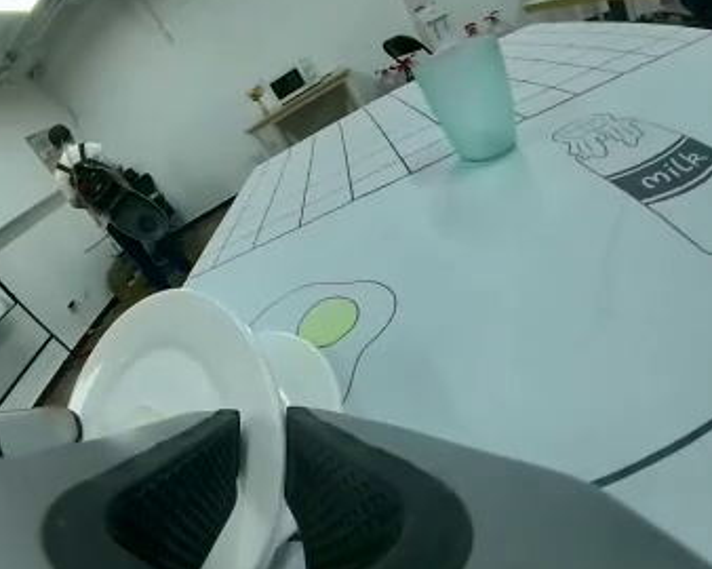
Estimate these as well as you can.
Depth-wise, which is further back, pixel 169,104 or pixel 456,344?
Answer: pixel 169,104
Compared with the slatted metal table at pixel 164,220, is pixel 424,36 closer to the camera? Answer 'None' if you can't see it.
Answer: None
